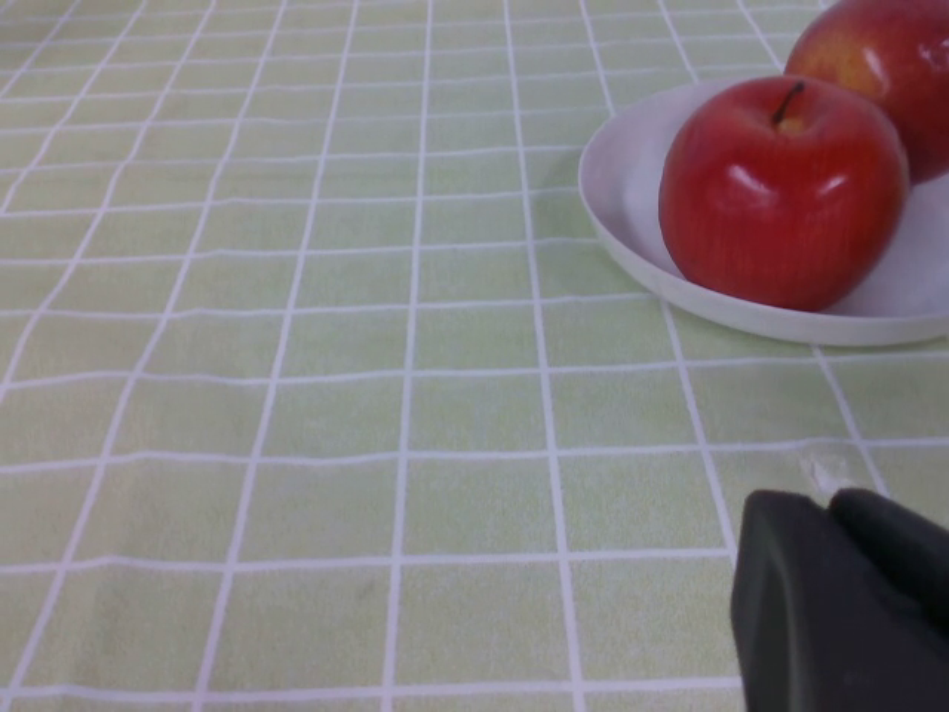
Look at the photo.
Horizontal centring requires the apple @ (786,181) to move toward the left.
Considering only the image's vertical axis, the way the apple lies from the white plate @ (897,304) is up.
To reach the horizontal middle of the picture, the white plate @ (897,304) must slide left.
